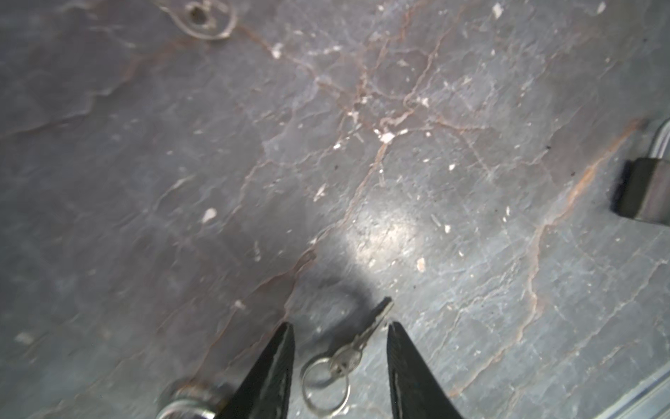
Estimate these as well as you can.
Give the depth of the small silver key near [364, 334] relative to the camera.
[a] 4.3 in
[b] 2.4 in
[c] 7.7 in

a

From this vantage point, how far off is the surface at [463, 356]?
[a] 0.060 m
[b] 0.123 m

b

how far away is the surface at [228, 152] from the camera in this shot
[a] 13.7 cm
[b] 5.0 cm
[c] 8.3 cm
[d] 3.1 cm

c

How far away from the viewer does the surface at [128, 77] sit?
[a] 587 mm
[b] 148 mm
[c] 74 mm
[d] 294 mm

c

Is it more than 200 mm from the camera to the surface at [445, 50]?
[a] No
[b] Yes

a

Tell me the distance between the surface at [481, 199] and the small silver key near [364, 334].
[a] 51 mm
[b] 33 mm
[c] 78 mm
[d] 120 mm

c

